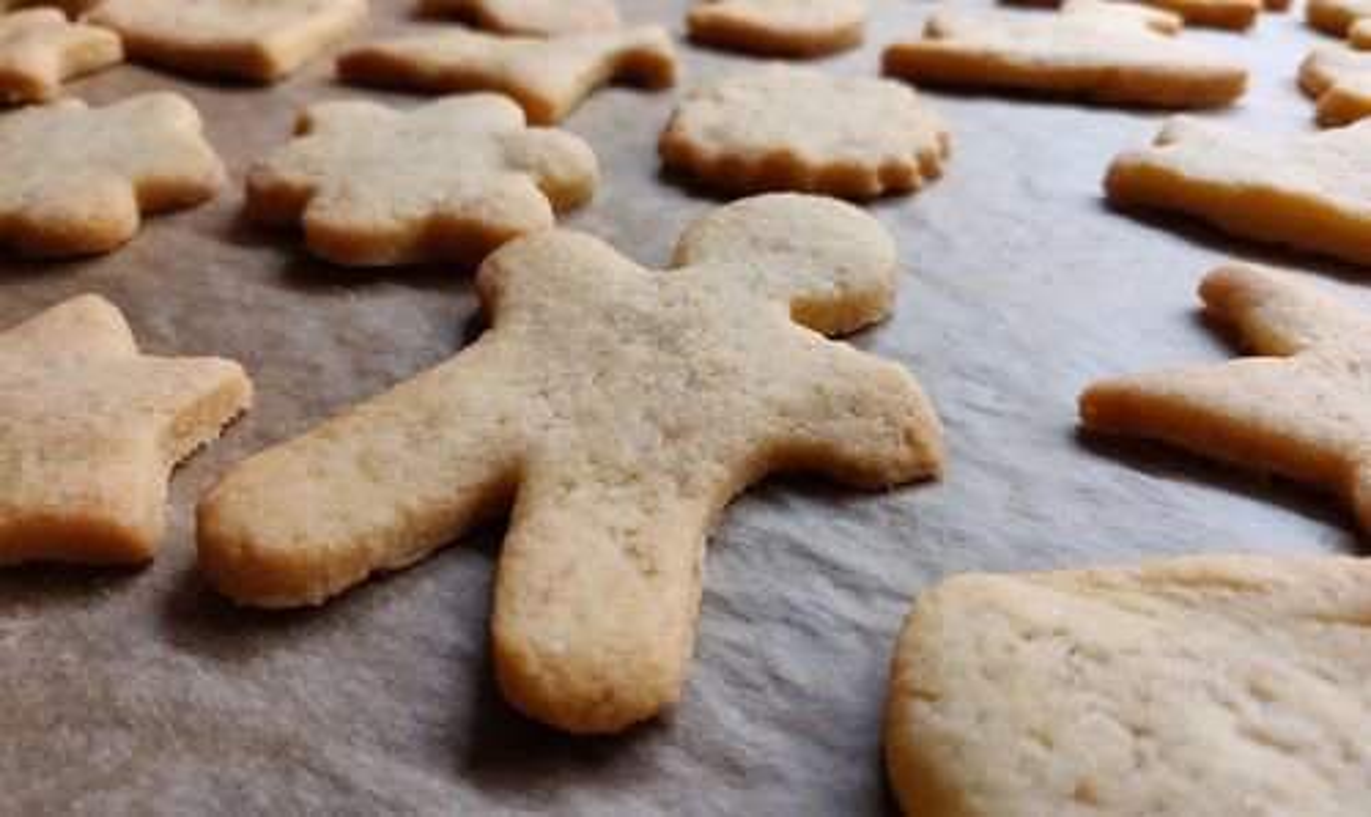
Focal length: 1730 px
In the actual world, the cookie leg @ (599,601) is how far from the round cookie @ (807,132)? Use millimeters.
106

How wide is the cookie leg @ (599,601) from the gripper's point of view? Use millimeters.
19

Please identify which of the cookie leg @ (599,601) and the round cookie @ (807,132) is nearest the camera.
cookie leg

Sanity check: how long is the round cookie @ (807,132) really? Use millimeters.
41

